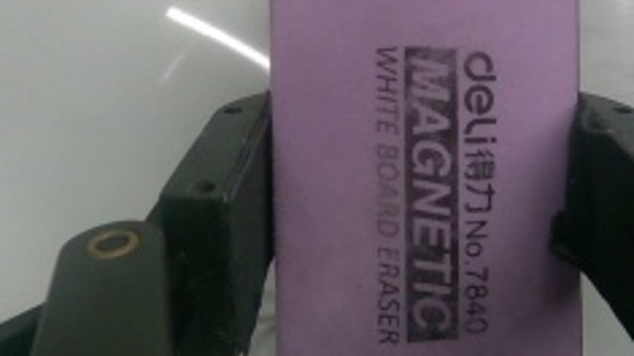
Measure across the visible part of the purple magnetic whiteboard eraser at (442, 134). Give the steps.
Real span ~ 4.3 cm
Endpoints: (273, 137), (567, 133)
Apparent span = sqrt((567 - 273)**2 + (137 - 133)**2) = 294 px
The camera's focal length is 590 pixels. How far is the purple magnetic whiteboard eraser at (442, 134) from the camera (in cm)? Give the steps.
Depth = focal length * real span / apparent span = 590 * 4.3 / 294 = 8.6 cm
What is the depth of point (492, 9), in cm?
8.4
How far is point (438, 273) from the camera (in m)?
0.087
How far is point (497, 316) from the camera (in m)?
0.088
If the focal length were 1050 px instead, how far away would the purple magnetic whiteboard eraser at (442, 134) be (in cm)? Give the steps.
Depth = focal length * real span / apparent span = 1050 * 4.3 / 294 = 15.4 cm
